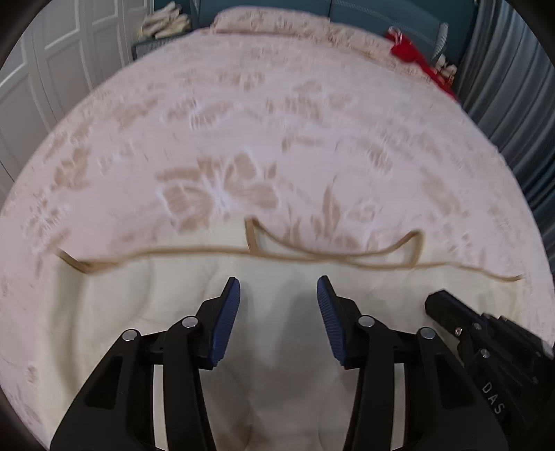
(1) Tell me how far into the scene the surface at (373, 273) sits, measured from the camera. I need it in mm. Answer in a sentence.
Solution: The depth is 191 millimeters.
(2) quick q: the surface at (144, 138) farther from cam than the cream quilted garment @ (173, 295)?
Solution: Yep
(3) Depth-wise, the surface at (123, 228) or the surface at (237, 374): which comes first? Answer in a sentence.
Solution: The surface at (237, 374) is nearer the lens.
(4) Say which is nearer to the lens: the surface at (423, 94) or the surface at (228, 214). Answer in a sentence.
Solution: The surface at (228, 214) is the nearer one.
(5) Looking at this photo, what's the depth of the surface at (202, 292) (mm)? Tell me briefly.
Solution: Somewhere near 165 millimeters.
